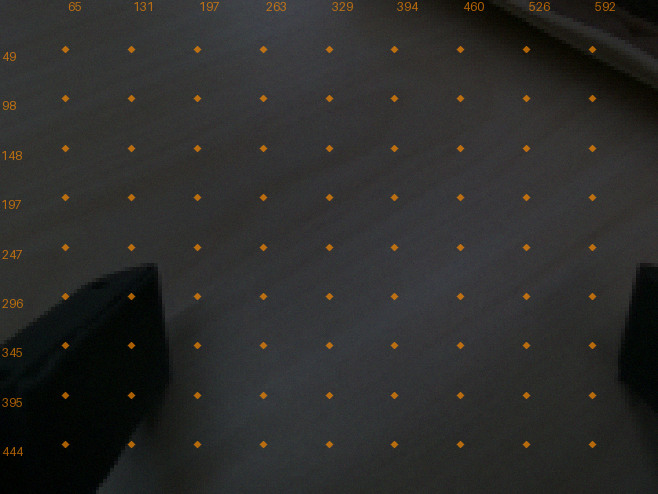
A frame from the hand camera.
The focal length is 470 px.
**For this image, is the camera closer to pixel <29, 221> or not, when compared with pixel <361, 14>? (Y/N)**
Y.

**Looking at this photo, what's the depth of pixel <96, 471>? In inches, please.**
Pixel <96, 471> lies at roughly 2.5 in from the camera.

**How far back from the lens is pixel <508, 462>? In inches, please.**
The picture puts pixel <508, 462> at a depth of 3.5 in.

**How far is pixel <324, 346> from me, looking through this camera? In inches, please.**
In camera coordinates, pixel <324, 346> has a depth of 3.9 in.

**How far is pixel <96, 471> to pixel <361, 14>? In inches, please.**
Pixel <96, 471> and pixel <361, 14> sit about 5.6 in from each other.

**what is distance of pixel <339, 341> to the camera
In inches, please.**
Pixel <339, 341> lies at roughly 3.9 in from the camera.

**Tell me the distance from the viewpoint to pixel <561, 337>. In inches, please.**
From where the picture was taken, pixel <561, 337> is about 3.9 in away.

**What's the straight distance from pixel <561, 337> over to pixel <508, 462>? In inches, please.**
The actual distance between pixel <561, 337> and pixel <508, 462> is close to 1.2 in.

